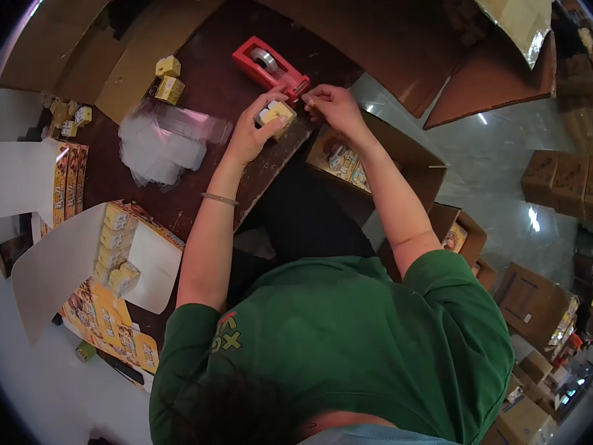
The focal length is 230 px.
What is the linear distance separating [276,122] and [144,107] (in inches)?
12.77

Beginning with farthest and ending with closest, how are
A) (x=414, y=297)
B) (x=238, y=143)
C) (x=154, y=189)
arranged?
(x=154, y=189) → (x=238, y=143) → (x=414, y=297)

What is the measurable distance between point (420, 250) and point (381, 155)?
16.9cm

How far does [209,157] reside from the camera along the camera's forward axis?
41.0cm

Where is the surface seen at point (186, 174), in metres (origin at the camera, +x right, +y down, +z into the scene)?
(-0.224, -0.096, 0.418)

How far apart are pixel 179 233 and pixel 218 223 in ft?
0.55

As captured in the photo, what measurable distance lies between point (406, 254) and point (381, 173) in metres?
0.15

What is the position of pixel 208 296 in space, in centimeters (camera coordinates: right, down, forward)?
(-13.4, 11.2, 31.5)

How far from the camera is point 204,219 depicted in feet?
1.11

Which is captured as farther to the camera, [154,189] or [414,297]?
[154,189]

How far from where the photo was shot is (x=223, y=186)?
0.34 m

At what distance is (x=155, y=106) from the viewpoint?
1.231 ft

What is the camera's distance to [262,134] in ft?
1.04

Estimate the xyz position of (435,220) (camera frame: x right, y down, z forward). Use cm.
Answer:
(52.8, -0.5, 75.5)

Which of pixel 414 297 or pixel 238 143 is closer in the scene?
pixel 414 297

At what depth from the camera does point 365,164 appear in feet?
1.19

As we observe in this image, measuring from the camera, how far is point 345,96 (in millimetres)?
329

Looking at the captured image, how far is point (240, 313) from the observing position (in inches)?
10.20

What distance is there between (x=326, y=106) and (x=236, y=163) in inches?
6.87

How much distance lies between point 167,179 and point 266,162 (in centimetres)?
19.8

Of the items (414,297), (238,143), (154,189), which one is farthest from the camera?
(154,189)

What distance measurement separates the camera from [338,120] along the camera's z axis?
1.102 feet
